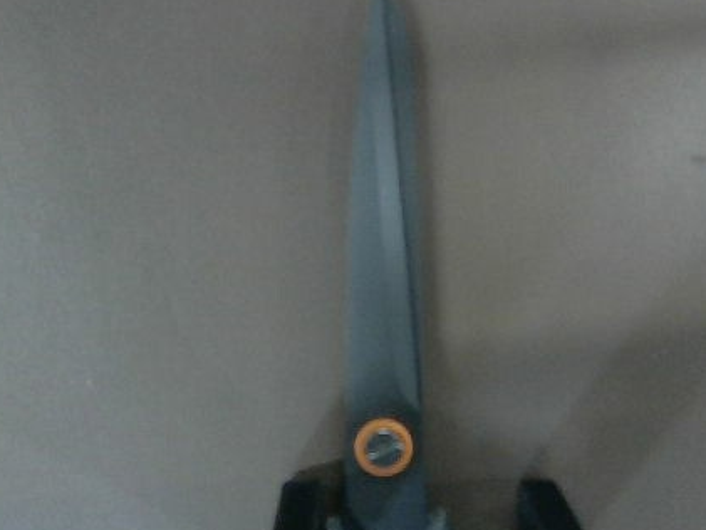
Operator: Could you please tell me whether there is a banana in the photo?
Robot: No, there isn't.
Operator: Estimate how far from the lens the spot at column 440, row 217 is. Use inches.
Robot: about 5.7 inches
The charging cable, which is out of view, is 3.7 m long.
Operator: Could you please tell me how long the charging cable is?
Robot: The charging cable is 3.7 m long.
Operator: the scissors at column 386, row 262 further than 8 inches from cam
True or false?
Robot: false
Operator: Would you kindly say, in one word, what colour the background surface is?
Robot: Grey
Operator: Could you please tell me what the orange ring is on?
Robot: The orange ring is on the dark blades of the scissors, around the pivot screw.
Operator: dist the spot at column 695, row 192 to the scissors at column 386, row 262 (inches)?
Robot: about 2.3 inches
